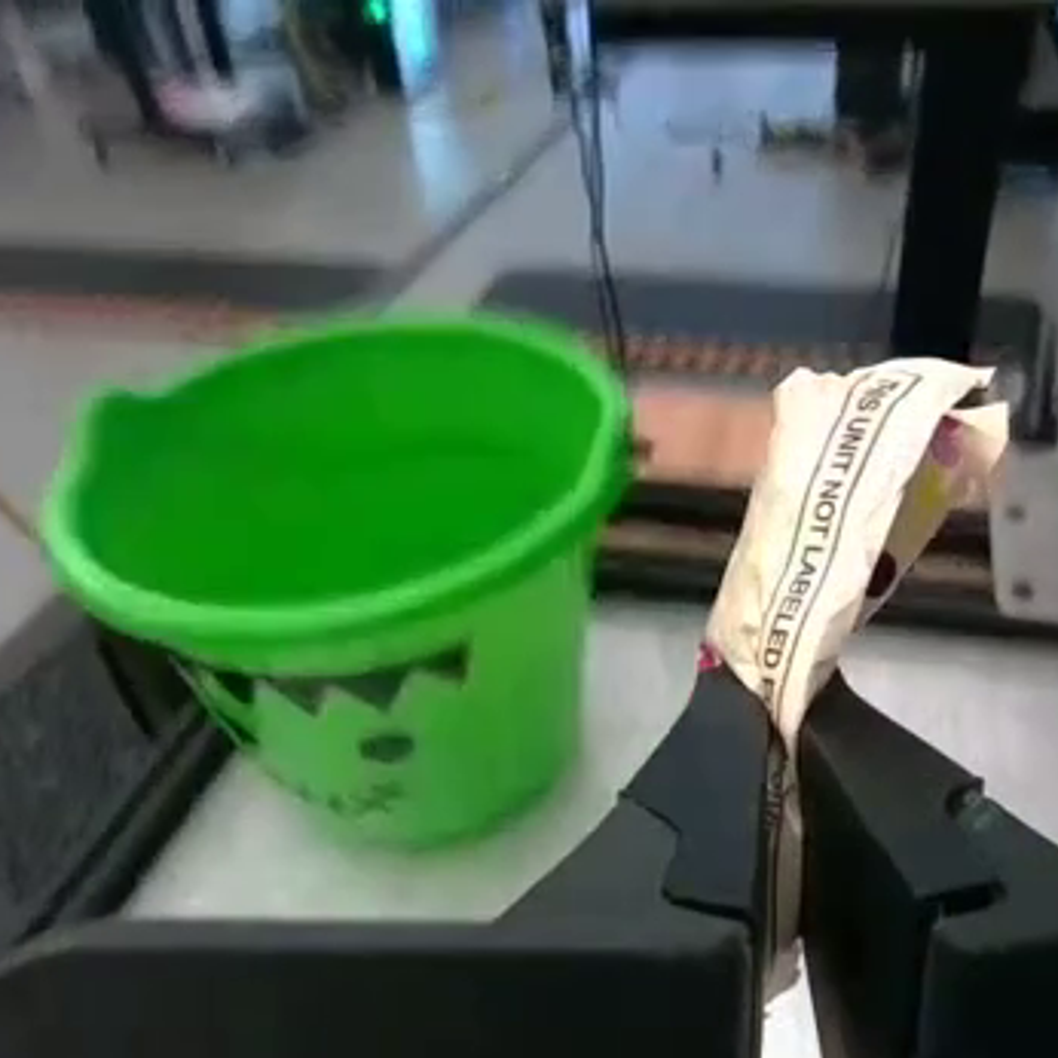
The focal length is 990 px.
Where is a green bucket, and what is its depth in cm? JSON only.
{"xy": [325, 509], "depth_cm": 37.6}
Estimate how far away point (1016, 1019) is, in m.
0.05
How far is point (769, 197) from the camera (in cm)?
298.3
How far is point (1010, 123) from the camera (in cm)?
84.2
